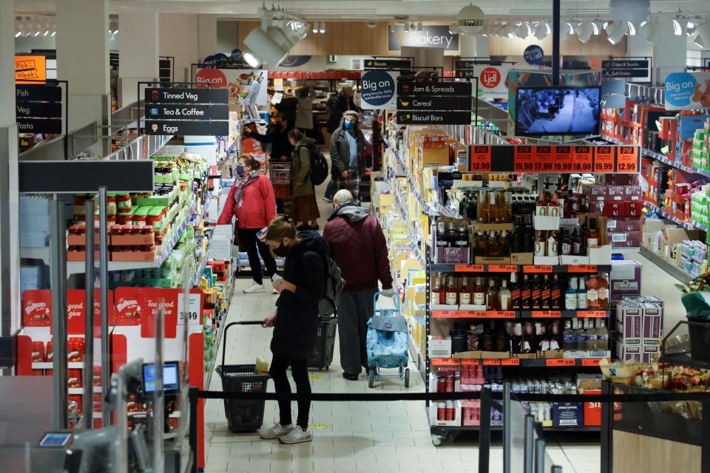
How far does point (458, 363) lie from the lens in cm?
695

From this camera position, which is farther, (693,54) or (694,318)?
(693,54)

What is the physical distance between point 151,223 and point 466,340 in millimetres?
2310

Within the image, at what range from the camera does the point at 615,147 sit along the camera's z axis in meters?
7.30

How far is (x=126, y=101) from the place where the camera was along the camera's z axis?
15.3 meters

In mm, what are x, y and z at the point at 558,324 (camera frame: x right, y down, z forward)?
(1429, 615, 7020)

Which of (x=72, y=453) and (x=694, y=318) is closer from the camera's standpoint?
(x=72, y=453)

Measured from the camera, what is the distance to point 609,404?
534 centimetres

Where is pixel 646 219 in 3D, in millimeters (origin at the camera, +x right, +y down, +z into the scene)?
(4113, -246, 14148)

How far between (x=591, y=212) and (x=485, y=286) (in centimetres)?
104

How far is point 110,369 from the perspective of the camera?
15.8 ft

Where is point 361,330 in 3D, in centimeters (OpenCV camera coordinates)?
(5, 79, 834)

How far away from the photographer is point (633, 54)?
26.9 meters

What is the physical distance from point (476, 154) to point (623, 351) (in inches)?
69.4

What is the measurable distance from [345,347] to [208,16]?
15881 mm

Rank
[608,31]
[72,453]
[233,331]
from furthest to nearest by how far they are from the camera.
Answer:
[608,31]
[233,331]
[72,453]

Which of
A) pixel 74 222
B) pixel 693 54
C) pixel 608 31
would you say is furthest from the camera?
pixel 693 54

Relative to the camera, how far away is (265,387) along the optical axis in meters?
7.04

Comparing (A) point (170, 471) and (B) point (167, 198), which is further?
(B) point (167, 198)

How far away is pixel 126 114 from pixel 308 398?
32.1ft

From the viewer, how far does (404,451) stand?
6824 mm

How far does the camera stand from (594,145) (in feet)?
24.6

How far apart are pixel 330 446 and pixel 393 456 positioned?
0.45 meters
